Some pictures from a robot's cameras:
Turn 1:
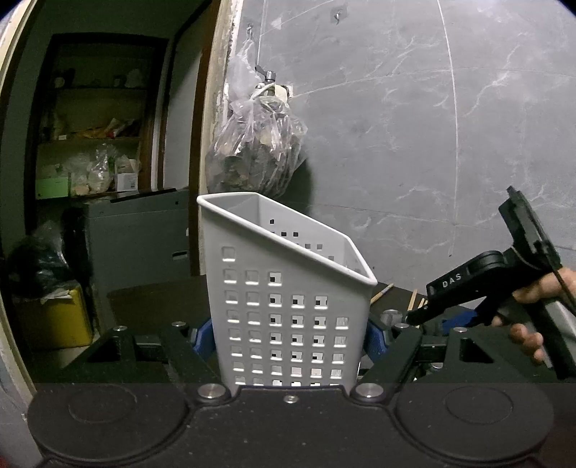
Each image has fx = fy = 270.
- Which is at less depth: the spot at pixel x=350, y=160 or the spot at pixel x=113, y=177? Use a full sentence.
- Of the spot at pixel x=350, y=160 and the spot at pixel x=113, y=177, the lower depth value goes to the spot at pixel x=350, y=160.
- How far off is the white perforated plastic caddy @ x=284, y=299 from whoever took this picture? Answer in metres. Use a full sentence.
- The picture puts the white perforated plastic caddy @ x=284, y=299 at a depth of 0.11 m.
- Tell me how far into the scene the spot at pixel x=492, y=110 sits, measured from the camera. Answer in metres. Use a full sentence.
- From the viewpoint of this photo, the spot at pixel x=492, y=110 is 0.32 m away.
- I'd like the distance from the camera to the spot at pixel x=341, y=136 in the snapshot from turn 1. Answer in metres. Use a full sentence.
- Measured from the camera, the spot at pixel x=341, y=136 in the snapshot from turn 1 is 0.57 m away.
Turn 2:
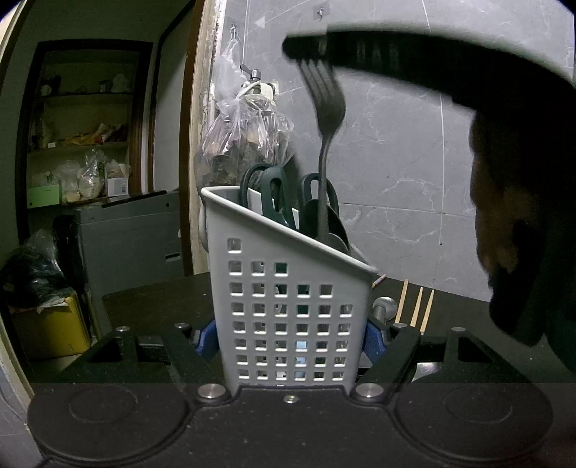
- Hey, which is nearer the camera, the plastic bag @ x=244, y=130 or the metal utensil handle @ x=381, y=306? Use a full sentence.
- Between the plastic bag @ x=244, y=130 and the metal utensil handle @ x=381, y=306, the one that comes first in depth is the metal utensil handle.
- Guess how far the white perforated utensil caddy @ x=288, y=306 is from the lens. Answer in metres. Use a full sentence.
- The scene depth at the white perforated utensil caddy @ x=288, y=306 is 0.11 m.
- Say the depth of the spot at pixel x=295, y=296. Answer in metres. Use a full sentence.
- The estimated depth of the spot at pixel x=295, y=296 from the camera is 0.11 m.
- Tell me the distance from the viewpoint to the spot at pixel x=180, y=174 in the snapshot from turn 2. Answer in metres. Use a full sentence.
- The scene depth at the spot at pixel x=180, y=174 in the snapshot from turn 2 is 0.80 m.
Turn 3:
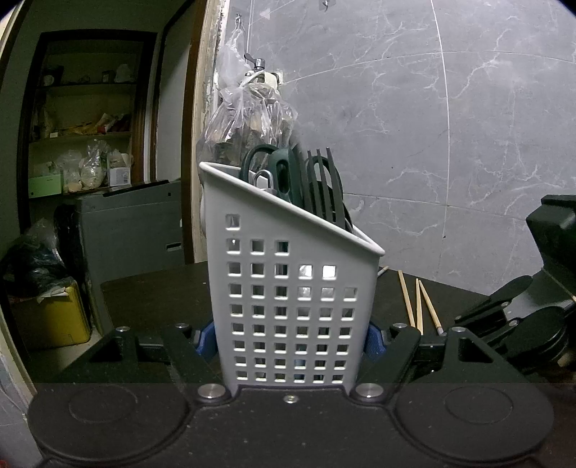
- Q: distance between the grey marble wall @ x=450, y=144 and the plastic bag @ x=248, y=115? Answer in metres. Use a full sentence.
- The distance separating the grey marble wall @ x=450, y=144 and the plastic bag @ x=248, y=115 is roughly 0.39 m.
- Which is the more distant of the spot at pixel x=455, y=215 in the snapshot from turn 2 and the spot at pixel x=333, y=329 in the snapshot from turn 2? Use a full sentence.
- Between the spot at pixel x=455, y=215 in the snapshot from turn 2 and the spot at pixel x=333, y=329 in the snapshot from turn 2, the greater distance from the camera belongs to the spot at pixel x=455, y=215 in the snapshot from turn 2.
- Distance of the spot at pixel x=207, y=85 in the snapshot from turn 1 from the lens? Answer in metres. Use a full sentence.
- Seen from the camera, the spot at pixel x=207, y=85 in the snapshot from turn 1 lies at a depth of 0.71 m.
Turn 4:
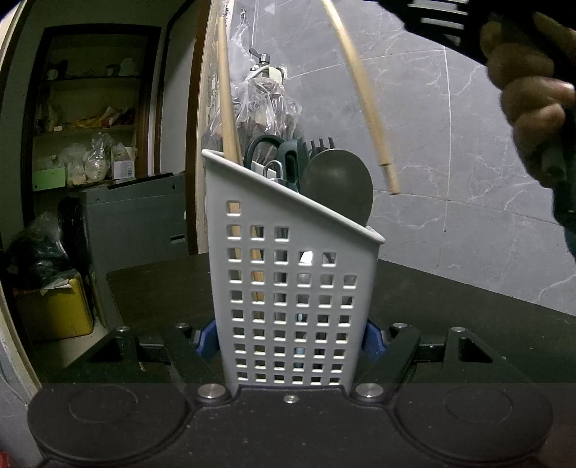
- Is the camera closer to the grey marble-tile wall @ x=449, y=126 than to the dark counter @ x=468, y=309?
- no
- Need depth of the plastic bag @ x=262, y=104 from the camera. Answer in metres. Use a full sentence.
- Measured from the camera, the plastic bag @ x=262, y=104 is 0.51 m away.
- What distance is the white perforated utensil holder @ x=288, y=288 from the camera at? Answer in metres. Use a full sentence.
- From the lens, the white perforated utensil holder @ x=288, y=288 is about 0.10 m away.
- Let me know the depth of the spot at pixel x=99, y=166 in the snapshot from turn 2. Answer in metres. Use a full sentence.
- The distance between the lens and the spot at pixel x=99, y=166 in the snapshot from turn 2 is 1.43 m.
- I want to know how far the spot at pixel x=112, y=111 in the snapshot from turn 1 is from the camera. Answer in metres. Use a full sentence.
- The estimated depth of the spot at pixel x=112, y=111 in the snapshot from turn 1 from the camera is 1.39 m.
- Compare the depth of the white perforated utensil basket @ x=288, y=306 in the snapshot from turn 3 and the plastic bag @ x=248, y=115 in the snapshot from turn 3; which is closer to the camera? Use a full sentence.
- Of the white perforated utensil basket @ x=288, y=306 in the snapshot from turn 3 and the plastic bag @ x=248, y=115 in the snapshot from turn 3, the one in front from the camera's view is the white perforated utensil basket.
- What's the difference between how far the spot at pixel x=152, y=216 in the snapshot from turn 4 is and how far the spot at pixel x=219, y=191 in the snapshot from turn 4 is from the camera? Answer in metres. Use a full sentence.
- Subtracting the depth of the spot at pixel x=219, y=191 in the snapshot from turn 4 from that of the spot at pixel x=152, y=216 in the snapshot from turn 4 gives 0.92 m.
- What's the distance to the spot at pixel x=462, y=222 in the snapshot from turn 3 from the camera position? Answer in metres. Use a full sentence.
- The picture puts the spot at pixel x=462, y=222 in the snapshot from turn 3 at a depth of 0.40 m.
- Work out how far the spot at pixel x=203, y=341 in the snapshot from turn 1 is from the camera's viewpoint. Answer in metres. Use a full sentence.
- Seen from the camera, the spot at pixel x=203, y=341 in the snapshot from turn 1 lies at a depth of 0.11 m.
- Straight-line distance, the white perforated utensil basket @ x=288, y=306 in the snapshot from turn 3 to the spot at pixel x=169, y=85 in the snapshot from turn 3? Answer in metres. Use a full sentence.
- Between the white perforated utensil basket @ x=288, y=306 in the snapshot from turn 3 and the spot at pixel x=169, y=85 in the snapshot from turn 3, the distance is 1.74 m.
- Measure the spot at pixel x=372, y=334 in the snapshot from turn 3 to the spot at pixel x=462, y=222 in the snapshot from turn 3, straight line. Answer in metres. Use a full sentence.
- The spot at pixel x=372, y=334 in the snapshot from turn 3 and the spot at pixel x=462, y=222 in the snapshot from turn 3 are 0.40 m apart.
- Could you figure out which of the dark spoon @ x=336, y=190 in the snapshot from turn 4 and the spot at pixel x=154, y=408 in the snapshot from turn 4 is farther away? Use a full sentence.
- Of the dark spoon @ x=336, y=190 in the snapshot from turn 4 and the spot at pixel x=154, y=408 in the snapshot from turn 4, the more distant from the viewpoint is the dark spoon @ x=336, y=190 in the snapshot from turn 4.
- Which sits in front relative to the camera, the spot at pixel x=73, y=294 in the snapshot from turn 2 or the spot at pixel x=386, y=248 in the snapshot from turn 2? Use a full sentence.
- In the depth comparison of the spot at pixel x=73, y=294 in the snapshot from turn 2 and the spot at pixel x=386, y=248 in the snapshot from turn 2, the closer one is the spot at pixel x=386, y=248 in the snapshot from turn 2.
